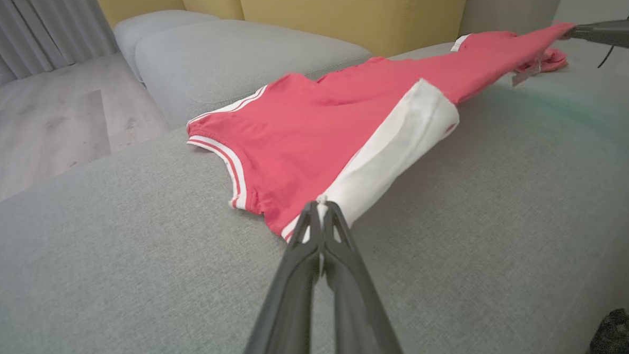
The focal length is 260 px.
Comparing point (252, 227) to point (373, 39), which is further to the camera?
point (373, 39)

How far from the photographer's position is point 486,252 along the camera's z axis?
19.4 cm

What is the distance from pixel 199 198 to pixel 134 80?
2.198m

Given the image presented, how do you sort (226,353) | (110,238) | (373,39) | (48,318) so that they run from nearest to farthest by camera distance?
(226,353) < (48,318) < (110,238) < (373,39)

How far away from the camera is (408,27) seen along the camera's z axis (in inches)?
28.92

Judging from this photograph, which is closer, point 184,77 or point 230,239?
point 230,239

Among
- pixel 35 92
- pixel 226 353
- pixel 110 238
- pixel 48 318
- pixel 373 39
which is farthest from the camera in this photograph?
pixel 35 92

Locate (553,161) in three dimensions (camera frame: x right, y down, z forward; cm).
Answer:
(25.8, -1.8, 26.5)

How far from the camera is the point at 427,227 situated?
21.0 cm

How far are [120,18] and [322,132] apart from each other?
2719 mm

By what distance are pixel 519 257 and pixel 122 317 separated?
0.970ft

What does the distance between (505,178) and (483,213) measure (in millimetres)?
58

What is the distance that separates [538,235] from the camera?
0.674ft

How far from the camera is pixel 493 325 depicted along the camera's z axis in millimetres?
160

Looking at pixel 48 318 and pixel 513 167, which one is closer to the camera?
pixel 48 318

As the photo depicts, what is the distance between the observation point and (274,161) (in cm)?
27.2

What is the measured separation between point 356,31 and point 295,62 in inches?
12.29

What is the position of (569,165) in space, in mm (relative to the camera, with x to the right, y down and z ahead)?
(273, -13, 262)

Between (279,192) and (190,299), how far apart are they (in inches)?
4.20

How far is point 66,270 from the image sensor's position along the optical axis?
205 millimetres

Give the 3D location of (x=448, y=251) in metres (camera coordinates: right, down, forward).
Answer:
(0.104, 0.058, 0.195)

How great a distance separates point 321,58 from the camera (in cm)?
69.8

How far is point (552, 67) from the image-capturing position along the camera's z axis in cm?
44.1
